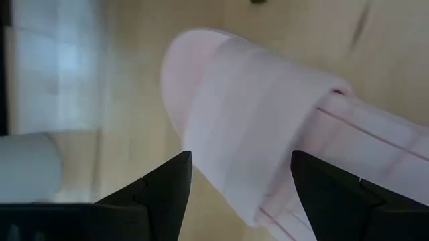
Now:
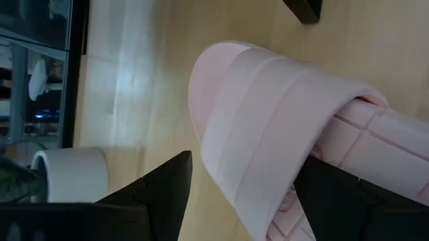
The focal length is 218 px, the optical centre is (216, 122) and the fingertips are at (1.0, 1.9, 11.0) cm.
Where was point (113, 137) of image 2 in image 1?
[62, 120]
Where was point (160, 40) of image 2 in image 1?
[106, 11]
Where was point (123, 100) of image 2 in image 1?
[69, 79]
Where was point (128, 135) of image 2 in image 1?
[80, 117]
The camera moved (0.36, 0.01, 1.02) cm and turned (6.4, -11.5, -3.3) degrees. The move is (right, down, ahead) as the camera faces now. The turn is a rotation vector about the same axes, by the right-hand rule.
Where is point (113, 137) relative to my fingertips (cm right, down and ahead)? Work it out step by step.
Match in image 1: (62, 120)
Lens distortion: small
Corrected for the turn = (62, 120) rotated by (-6.4, 11.5, 3.3) degrees = (119, 137)
Parallax in x = 119 − 113 = 6 px, too small to triangulate
Estimated depth ≈ 31.2 cm
Right of the camera = (x − centre x) × depth ÷ focal length = (113 − 216) × 31.2 ÷ 218 = -14.7 cm
Down from the camera = (y − centre y) × depth ÷ focal length = (137 − 122) × 31.2 ÷ 218 = 2.1 cm
From the fingertips = (right, down, depth) − fingertips = (-14.7, 2.1, 31.2) − (1.0, 1.9, 11.0) = (-15.7, 0.2, 20.2) cm
Between the fingers? no
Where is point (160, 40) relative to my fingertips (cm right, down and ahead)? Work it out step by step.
Match in image 1: (106, 11)
Lens distortion: small
Corrected for the turn = (106, 11) rotated by (-6.4, 11.5, 3.3) degrees = (165, 42)
Parallax in x = 165 − 160 = 5 px, too small to triangulate
Estimated depth ≈ 26.2 cm
Right of the camera = (x − centre x) × depth ÷ focal length = (160 − 216) × 26.2 ÷ 218 = -6.7 cm
Down from the camera = (y − centre y) × depth ÷ focal length = (40 − 122) × 26.2 ÷ 218 = -9.9 cm
From the fingertips = (right, down, depth) − fingertips = (-6.7, -9.9, 26.2) − (1.0, 1.9, 11.0) = (-7.7, -11.8, 15.2) cm
Between the fingers? no
